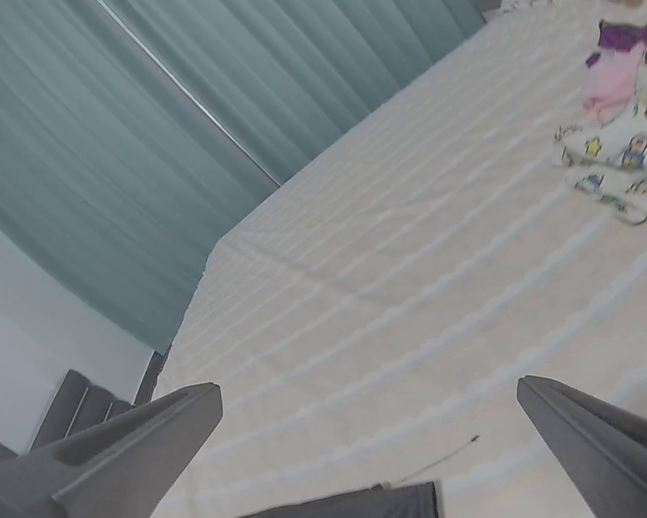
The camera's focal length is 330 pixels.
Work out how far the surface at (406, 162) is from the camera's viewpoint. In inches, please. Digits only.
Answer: 27.4
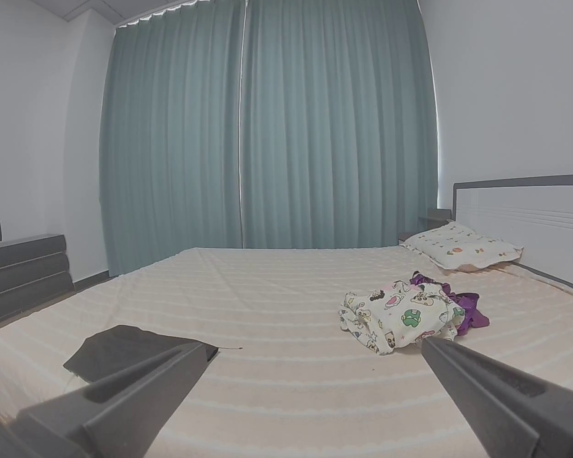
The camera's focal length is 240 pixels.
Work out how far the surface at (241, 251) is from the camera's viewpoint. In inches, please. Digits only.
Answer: 66.5
